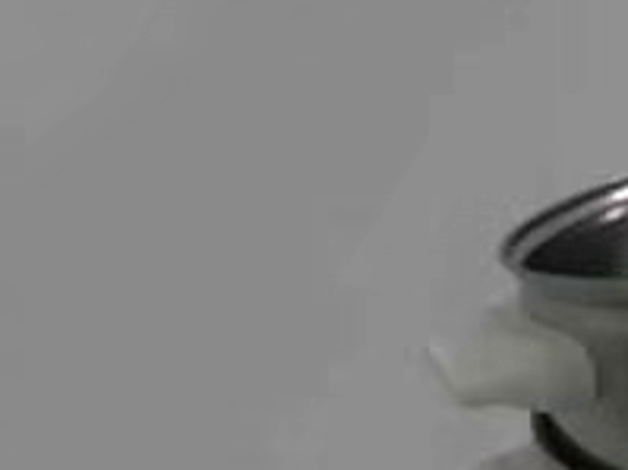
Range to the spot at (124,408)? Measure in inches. 28 in
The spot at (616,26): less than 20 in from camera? no
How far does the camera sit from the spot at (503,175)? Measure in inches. 28 in
